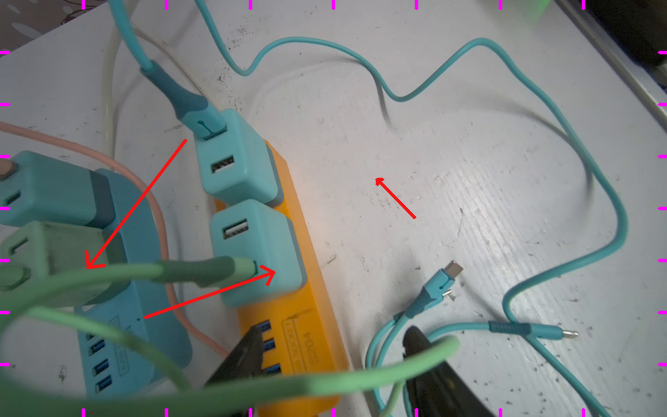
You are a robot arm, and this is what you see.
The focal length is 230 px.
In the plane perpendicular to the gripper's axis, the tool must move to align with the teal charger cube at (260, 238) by 3.1 centimetres left and 3.1 centimetres up.
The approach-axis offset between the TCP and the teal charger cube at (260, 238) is 2.1 centimetres.
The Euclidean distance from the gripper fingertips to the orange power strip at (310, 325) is 4.0 centimetres.
